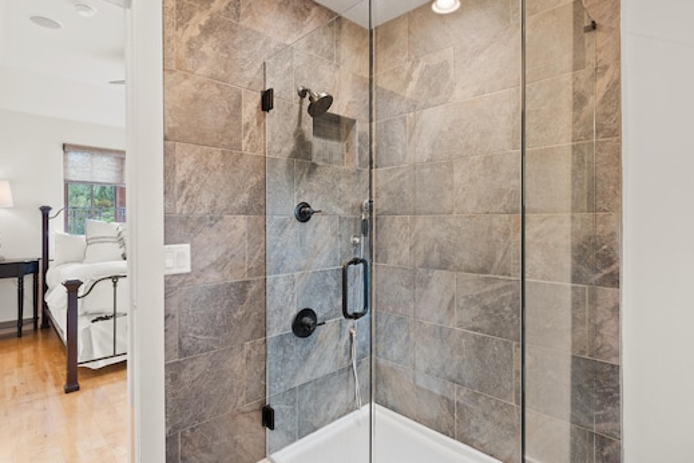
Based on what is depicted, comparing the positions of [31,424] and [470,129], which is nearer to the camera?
[470,129]

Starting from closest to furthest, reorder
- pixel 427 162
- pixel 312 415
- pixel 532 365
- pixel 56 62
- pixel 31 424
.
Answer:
pixel 532 365 < pixel 427 162 < pixel 312 415 < pixel 31 424 < pixel 56 62

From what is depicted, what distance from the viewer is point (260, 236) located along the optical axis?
1.76m

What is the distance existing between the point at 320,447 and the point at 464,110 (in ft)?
5.05

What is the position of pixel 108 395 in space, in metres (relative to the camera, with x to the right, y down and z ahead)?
(-1.68, 1.16, 2.84)

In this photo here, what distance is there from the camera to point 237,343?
170 centimetres

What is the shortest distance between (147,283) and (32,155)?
4281mm

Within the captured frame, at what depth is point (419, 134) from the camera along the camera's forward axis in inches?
59.6

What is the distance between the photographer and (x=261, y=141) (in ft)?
5.74

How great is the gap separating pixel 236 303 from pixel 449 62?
4.27 feet

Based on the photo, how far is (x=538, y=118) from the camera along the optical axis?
131 cm

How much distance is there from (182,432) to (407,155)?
1385 millimetres

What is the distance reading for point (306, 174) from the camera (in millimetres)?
1746

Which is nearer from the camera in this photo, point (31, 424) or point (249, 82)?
point (249, 82)

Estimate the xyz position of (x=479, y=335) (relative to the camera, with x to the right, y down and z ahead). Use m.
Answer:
(0.51, 0.40, 1.49)

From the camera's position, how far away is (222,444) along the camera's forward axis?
166 cm

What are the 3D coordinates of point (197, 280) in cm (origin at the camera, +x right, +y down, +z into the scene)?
(-59, 19, 157)

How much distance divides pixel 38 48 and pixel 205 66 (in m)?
2.63

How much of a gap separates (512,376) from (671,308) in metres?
0.57

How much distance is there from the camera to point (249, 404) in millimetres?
1746

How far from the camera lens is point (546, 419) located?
129cm

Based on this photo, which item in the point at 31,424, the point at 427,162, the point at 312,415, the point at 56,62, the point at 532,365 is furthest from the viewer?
the point at 56,62
